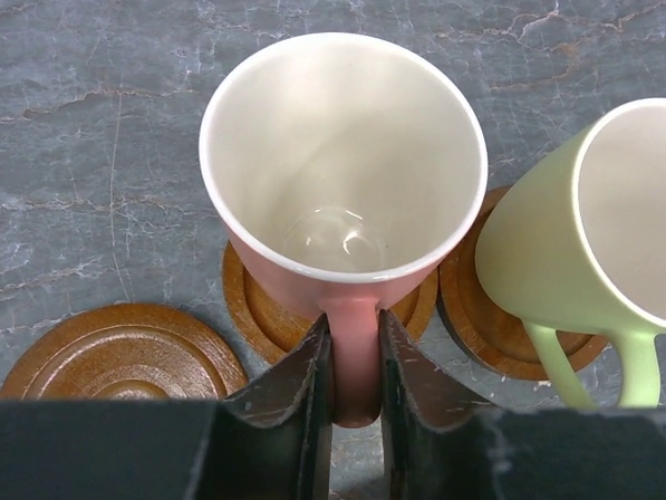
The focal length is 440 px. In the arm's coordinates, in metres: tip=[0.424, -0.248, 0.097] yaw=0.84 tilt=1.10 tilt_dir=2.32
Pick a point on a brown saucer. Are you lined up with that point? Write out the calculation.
Brown saucer: at (117, 351)
Spot straight below the gripper: (357, 326)
Error right in the image ≈ -0.098 m
Error up in the image ≈ -0.006 m
Image right, in the arm's axes = (cos(yaw), sin(yaw)) = (cos(0.84), sin(0.84)) = (0.667, 0.745)
Image up, in the arm's axes = (-sin(yaw), cos(yaw)) = (-0.745, 0.667)
Move = error right · image right + error up · image up = -0.098 · (0.667, 0.745) + (-0.006) · (-0.745, 0.667) = (-0.061, -0.077) m
New position = tip + move = (0.424, -0.248) + (-0.061, -0.077) = (0.363, -0.325) m
Length of the move = √((-0.061)² + (-0.077)²) = 0.098 m
Lined up (within 0.02 m)? 0.098 ≥ 0.02, so no
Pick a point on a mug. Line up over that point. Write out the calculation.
Mug: at (343, 147)
Spot straight below the gripper: (357, 326)
Error right in the image ≈ -0.005 m
Error up in the image ≈ 0.069 m
Image right, in the arm's axes = (cos(yaw), sin(yaw)) = (cos(0.84), sin(0.84)) = (0.667, 0.745)
Image up, in the arm's axes = (-sin(yaw), cos(yaw)) = (-0.745, 0.667)
Move = error right · image right + error up · image up = -0.005 · (0.667, 0.745) + 0.069 · (-0.745, 0.667) = (-0.055, 0.042) m
New position = tip + move = (0.424, -0.248) + (-0.055, 0.042) = (0.369, -0.206) m
Length of the move = √((-0.055)² + 0.042²) = 0.069 m
Lined up before the move (within 0.02 m)? 0.069 ≥ 0.02, so no
